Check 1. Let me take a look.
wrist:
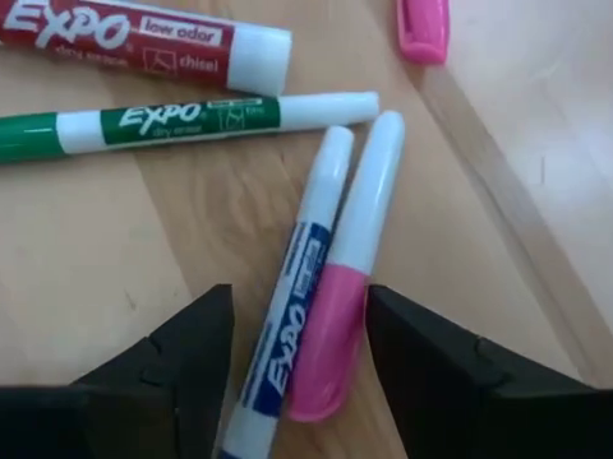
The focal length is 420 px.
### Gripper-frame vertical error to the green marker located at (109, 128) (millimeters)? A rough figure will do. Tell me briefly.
44 mm up relative to the gripper axis.

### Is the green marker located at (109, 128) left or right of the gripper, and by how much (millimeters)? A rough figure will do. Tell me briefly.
Roughly 51 mm left for the green marker located at (109, 128).

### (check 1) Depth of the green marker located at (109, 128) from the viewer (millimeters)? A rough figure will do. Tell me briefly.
The depth is 108 mm.

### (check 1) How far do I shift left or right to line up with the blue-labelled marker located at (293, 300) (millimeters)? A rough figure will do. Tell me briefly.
About 3 mm left, I think.

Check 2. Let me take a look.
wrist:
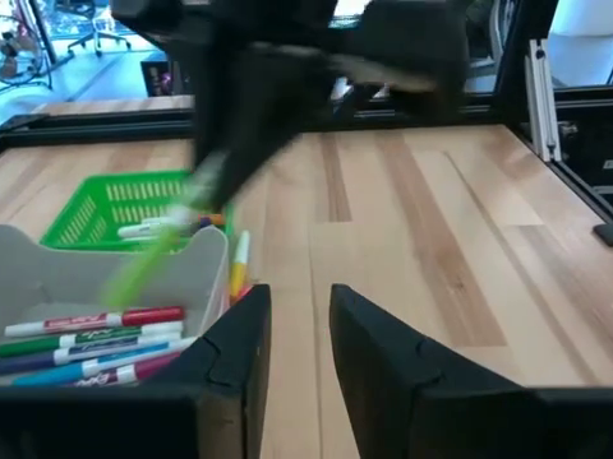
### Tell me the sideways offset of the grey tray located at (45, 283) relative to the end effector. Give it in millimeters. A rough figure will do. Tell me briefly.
189 mm left, approximately.

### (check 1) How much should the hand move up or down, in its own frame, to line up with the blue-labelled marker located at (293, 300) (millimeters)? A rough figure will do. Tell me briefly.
About 5 mm up.

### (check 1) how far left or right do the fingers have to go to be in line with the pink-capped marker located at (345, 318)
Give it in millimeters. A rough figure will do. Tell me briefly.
Best guess: 10 mm right.

